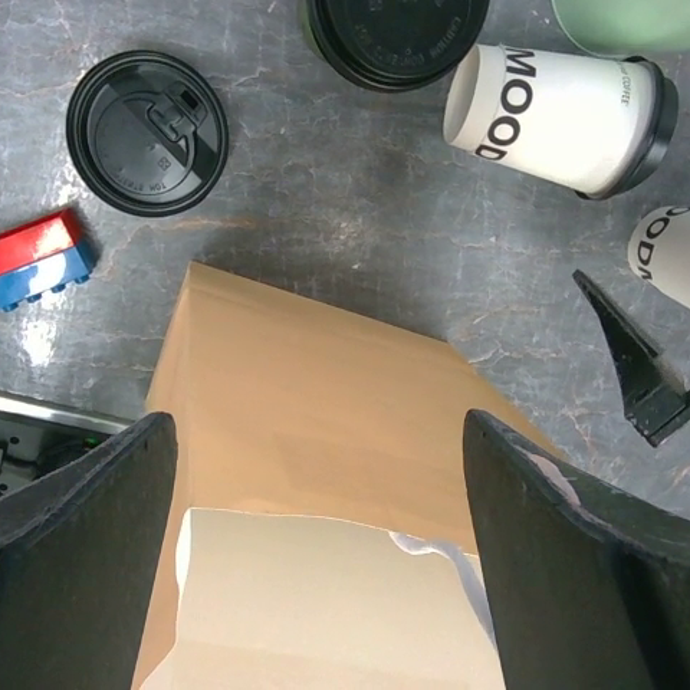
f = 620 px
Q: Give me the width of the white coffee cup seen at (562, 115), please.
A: approximately 7.0 centimetres
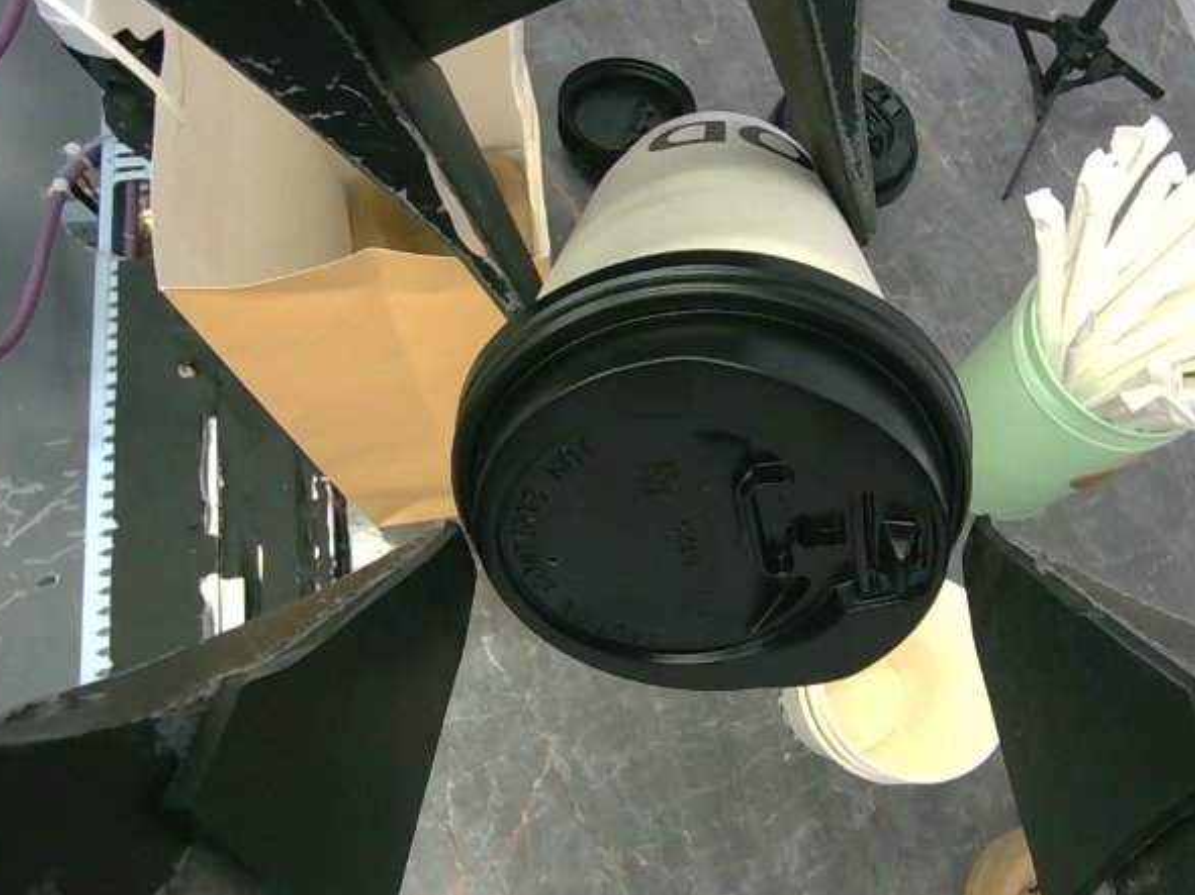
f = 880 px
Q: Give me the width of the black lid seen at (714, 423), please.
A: approximately 8.3 centimetres
